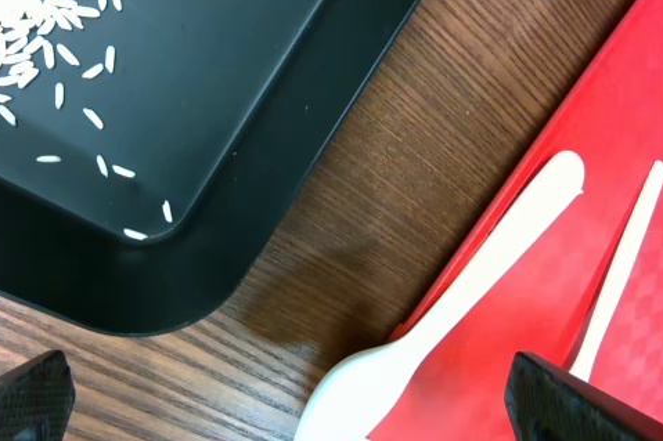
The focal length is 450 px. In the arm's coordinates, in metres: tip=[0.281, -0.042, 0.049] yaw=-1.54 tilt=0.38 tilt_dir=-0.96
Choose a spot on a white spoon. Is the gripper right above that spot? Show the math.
White spoon: at (355, 396)
Spot straight below the gripper: (232, 270)
Error right in the picture ≈ 0.034 m
Error up in the picture ≈ -0.037 m
Picture right, in the arm's axes = (cos(yaw), sin(yaw)) = (cos(-1.54), sin(-1.54)) = (0.031, -1.000)
Picture up, in the arm's axes = (-sin(yaw), cos(yaw)) = (1.000, 0.031)
Move = error right × picture right + error up × picture up = 0.034 × (0.031, -1.000) + (-0.037) × (1.000, 0.031) = (-0.036, -0.035) m
New position = tip + move = (0.281, -0.042) + (-0.036, -0.035) = (0.245, -0.077) m
Distance to move = √((-0.036)² + (-0.035)²) = 0.050 m
Lined up (within 0.02 m)? 0.050 ≥ 0.02, so no
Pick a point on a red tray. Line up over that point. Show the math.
Red tray: at (647, 109)
Spot straight below the gripper: (232, 270)
Error right in the picture ≈ 0.179 m
Error up in the picture ≈ 0.055 m
Picture right, in the arm's axes = (cos(yaw), sin(yaw)) = (cos(-1.54), sin(-1.54)) = (0.031, -1.000)
Picture up, in the arm's axes = (-sin(yaw), cos(yaw)) = (1.000, 0.031)
Move = error right × picture right + error up × picture up = 0.179 × (0.031, -1.000) + 0.055 × (1.000, 0.031) = (0.061, -0.177) m
New position = tip + move = (0.281, -0.042) + (0.061, -0.177) = (0.342, -0.219) m
Distance to move = √(0.061² + (-0.177)²) = 0.187 m
Lined up already (within 0.02 m)? 0.187 ≥ 0.02, so no
